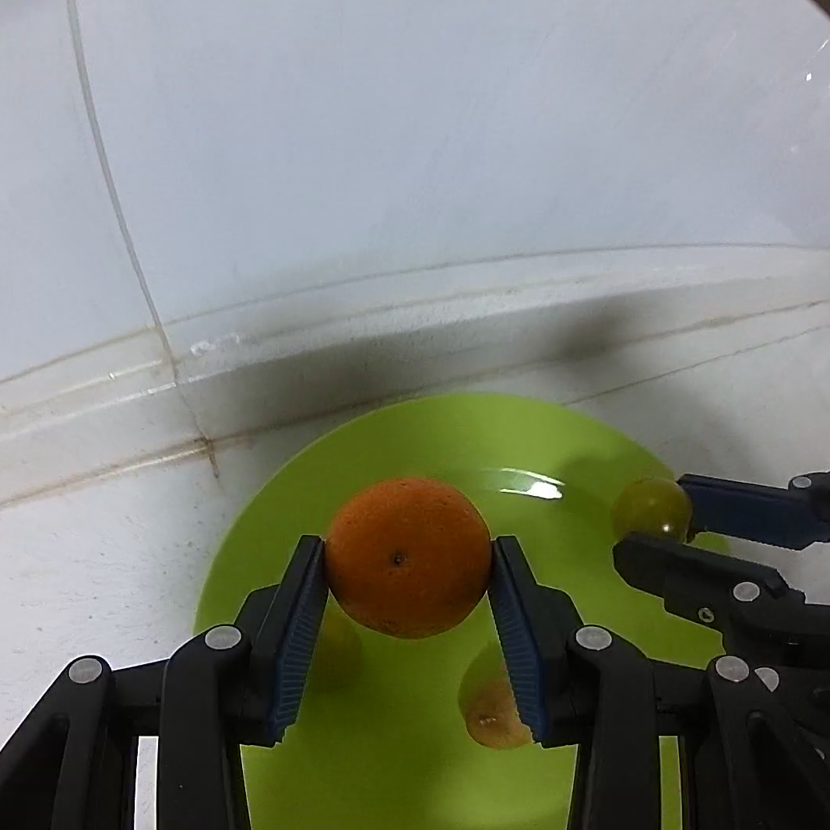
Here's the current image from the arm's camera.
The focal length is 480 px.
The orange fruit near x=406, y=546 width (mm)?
37
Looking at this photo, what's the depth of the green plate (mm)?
124
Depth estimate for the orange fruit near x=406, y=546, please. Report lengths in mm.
100
